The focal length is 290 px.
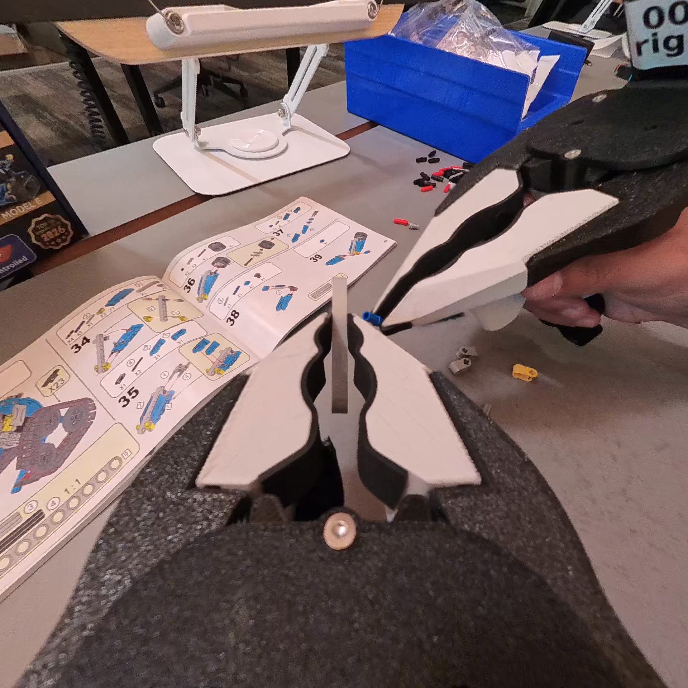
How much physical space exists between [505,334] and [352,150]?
1.113 ft

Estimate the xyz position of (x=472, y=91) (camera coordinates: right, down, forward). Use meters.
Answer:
(0.157, -0.309, 0.353)

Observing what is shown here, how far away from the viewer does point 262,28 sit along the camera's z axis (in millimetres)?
234

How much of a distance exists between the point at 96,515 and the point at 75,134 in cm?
259.4

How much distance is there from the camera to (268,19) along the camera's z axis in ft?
0.762

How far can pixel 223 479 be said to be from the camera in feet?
0.209

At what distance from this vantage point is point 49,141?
1.696m

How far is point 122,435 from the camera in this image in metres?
0.168

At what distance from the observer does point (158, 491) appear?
0.061m

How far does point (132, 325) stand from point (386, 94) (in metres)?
0.470

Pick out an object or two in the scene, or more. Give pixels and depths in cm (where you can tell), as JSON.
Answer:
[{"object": "long flat grey beam", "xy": [339, 357], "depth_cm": 14.4}, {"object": "open instruction booklet", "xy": [156, 357], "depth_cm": 19.0}, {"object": "blue bin", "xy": [447, 93], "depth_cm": 37.3}, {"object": "white stand", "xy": [253, 149], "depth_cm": 37.1}, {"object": "blue pin", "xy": [371, 317]}]

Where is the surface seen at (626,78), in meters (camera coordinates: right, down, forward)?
(0.715, -0.670, 0.729)

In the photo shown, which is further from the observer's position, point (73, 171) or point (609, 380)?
point (73, 171)

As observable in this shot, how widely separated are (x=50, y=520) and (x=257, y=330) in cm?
14.9

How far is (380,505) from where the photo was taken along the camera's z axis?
165mm

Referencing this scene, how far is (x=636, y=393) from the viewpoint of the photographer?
217mm

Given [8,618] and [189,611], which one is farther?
[8,618]

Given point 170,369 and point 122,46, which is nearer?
point 170,369
